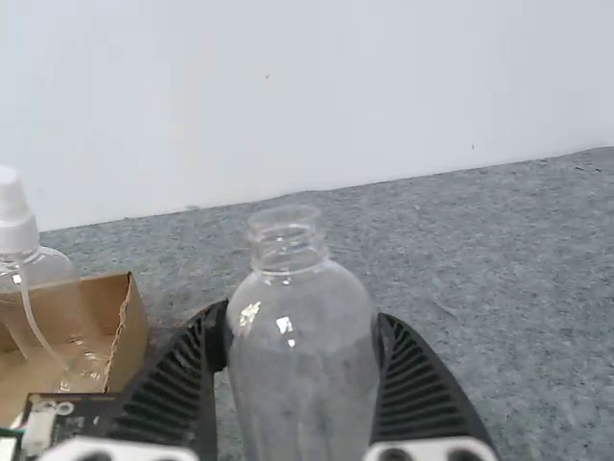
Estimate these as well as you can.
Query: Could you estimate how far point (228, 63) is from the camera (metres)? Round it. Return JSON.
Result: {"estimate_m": 0.42}
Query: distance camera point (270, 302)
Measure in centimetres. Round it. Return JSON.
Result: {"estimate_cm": 12}
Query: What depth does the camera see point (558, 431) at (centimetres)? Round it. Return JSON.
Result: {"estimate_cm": 24}
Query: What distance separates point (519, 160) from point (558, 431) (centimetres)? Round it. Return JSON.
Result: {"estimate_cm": 38}
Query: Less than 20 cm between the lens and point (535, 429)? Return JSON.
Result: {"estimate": false}
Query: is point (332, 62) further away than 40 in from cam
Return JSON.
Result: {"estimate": false}
